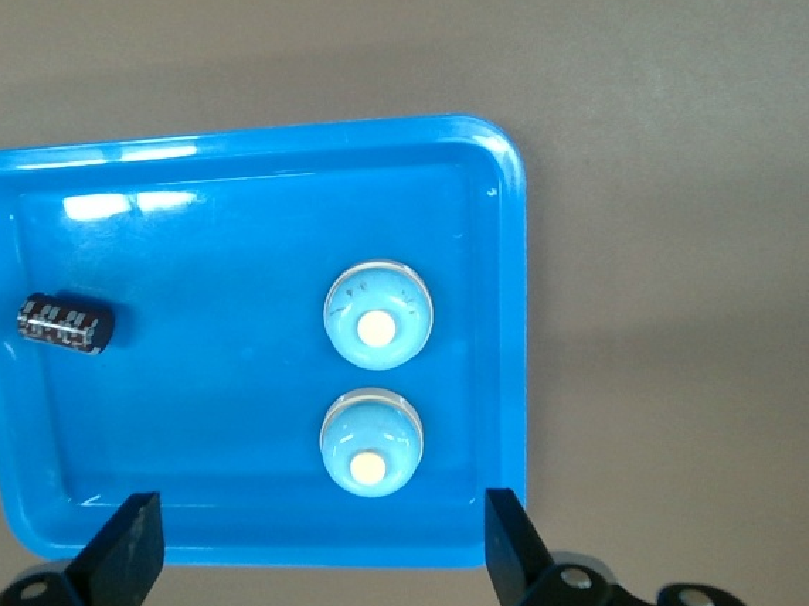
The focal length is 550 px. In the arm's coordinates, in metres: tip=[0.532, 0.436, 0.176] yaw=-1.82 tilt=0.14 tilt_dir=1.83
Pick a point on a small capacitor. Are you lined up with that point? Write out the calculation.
Small capacitor: pixel (65, 324)
Going straight down, the gripper lands at: (368, 362)
Error right in the image ≈ -0.181 m
Error up in the image ≈ 0.018 m
Image right, in the arm's axes = (cos(yaw), sin(yaw)) = (cos(-1.82), sin(-1.82)) = (-0.247, -0.969)
Image up, in the arm's axes = (-sin(yaw), cos(yaw)) = (0.969, -0.247)
Move = error right × image right + error up × image up = -0.181 × (-0.247, -0.969) + 0.018 × (0.969, -0.247) = (0.062, 0.171) m
New position = tip + move = (0.532, 0.436) + (0.062, 0.171) = (0.594, 0.607) m
Length of the move = √(0.062² + 0.171²) = 0.182 m
Lined up (within 0.02 m)? 0.182 ≥ 0.02, so no
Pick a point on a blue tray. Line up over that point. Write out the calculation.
Blue tray: pixel (242, 186)
Going straight down, the gripper lands at: (368, 362)
Error right in the image ≈ -0.077 m
Error up in the image ≈ 0.097 m
Image right, in the arm's axes = (cos(yaw), sin(yaw)) = (cos(-1.82), sin(-1.82)) = (-0.247, -0.969)
Image up, in the arm's axes = (-sin(yaw), cos(yaw)) = (0.969, -0.247)
Move = error right × image right + error up × image up = -0.077 × (-0.247, -0.969) + 0.097 × (0.969, -0.247) = (0.113, 0.051) m
New position = tip + move = (0.532, 0.436) + (0.113, 0.051) = (0.645, 0.487) m
Length of the move = √(0.113² + 0.051²) = 0.124 m
Lined up already (within 0.02 m)? 0.124 ≥ 0.02, so no
